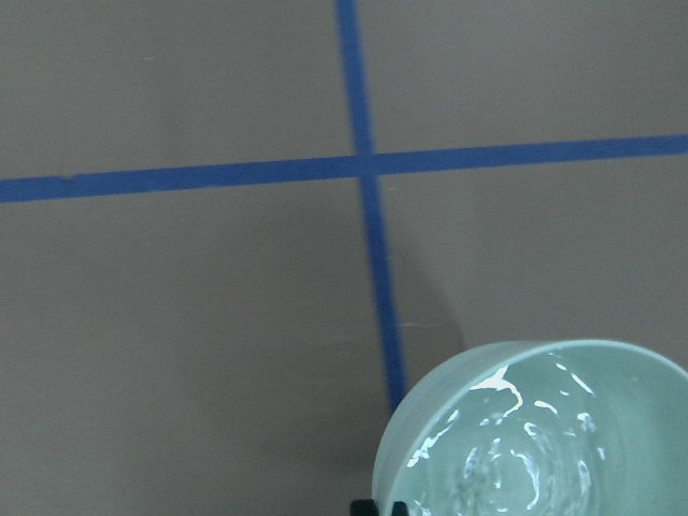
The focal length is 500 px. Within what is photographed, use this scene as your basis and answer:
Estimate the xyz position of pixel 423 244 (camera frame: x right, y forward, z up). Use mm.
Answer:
(39, 246, 8)

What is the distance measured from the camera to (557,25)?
247 mm

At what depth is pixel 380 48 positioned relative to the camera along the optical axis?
0.779ft

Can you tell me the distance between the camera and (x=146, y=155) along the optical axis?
228 mm

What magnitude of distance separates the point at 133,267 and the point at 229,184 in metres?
0.058

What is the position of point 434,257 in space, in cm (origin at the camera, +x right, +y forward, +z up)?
(4.5, 24.7, 0.1)

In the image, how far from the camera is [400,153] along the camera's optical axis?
242mm

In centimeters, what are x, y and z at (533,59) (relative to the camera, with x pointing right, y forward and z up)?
(9.4, 24.7, 9.9)

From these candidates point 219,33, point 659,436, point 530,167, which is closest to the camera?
point 659,436

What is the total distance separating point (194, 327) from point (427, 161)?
13.7 centimetres

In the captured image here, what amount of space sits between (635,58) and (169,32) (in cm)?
23.0

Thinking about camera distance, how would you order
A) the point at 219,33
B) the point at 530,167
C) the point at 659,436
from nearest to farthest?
1. the point at 659,436
2. the point at 219,33
3. the point at 530,167

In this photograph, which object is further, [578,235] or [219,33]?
[578,235]

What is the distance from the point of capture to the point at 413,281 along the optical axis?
9.71 inches

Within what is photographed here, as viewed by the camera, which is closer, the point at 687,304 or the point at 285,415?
the point at 285,415

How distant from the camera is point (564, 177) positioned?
25.3 cm

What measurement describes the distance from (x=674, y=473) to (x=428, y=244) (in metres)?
0.135

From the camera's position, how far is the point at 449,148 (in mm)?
245

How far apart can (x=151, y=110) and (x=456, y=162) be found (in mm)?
146

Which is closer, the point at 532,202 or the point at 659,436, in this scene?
the point at 659,436

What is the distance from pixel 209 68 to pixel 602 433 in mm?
232

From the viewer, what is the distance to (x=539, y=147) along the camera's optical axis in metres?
0.250

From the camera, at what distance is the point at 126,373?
0.233m
